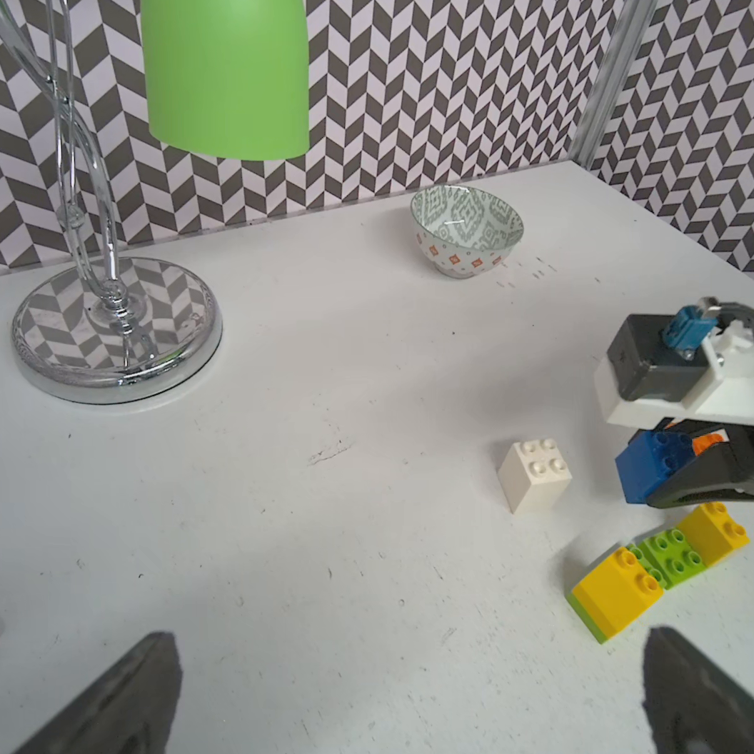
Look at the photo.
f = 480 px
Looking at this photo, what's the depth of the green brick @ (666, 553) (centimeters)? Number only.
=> 31.2
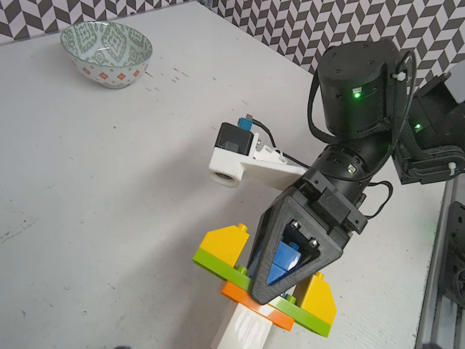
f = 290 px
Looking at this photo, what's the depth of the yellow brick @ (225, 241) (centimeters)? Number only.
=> 23.5
